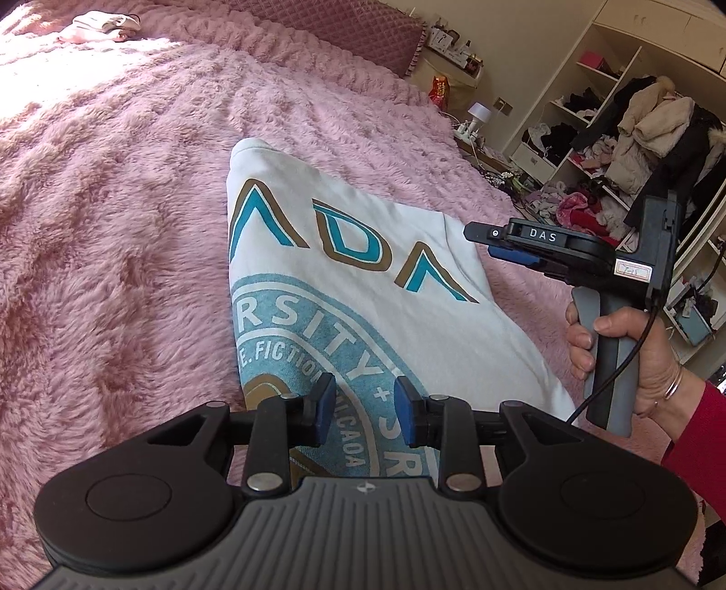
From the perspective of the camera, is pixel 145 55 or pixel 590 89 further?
pixel 590 89

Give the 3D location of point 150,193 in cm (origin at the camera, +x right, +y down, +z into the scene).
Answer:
(-17.2, -8.9, 22.4)

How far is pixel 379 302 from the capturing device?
0.734 feet

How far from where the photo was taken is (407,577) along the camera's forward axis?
4.0cm

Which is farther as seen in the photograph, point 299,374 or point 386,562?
point 299,374

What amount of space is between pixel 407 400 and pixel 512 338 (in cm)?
16.8

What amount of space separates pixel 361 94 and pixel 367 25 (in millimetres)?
666

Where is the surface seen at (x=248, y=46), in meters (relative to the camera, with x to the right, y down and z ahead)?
(-0.442, -0.980, 0.961)

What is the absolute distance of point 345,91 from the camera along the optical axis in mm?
1068

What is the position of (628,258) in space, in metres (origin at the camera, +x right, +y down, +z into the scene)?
(0.199, -0.034, 0.197)

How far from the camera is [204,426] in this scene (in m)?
0.08

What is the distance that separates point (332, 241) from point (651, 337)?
0.869ft

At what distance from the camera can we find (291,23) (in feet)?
3.99

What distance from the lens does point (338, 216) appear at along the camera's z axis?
0.28 m

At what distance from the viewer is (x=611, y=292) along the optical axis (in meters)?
0.23

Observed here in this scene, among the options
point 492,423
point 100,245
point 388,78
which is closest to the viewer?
point 492,423

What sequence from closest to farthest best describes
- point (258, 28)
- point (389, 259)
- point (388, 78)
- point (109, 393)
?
1. point (109, 393)
2. point (389, 259)
3. point (258, 28)
4. point (388, 78)

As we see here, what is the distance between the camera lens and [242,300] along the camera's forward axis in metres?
0.18

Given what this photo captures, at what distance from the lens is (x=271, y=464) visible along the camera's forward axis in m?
0.07

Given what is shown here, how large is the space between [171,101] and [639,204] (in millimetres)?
2136

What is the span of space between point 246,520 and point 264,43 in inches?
57.25

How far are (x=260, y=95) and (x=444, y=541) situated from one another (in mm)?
724

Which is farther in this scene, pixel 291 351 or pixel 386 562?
pixel 291 351
